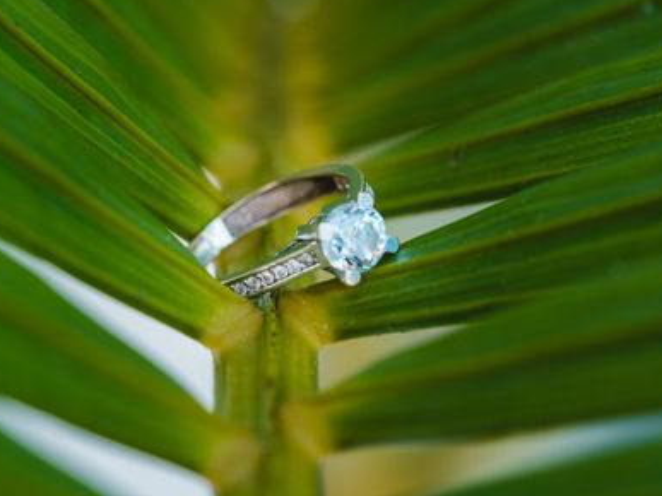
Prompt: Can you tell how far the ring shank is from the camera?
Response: 15.8 cm.

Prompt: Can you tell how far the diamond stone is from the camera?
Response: 13.9 cm.

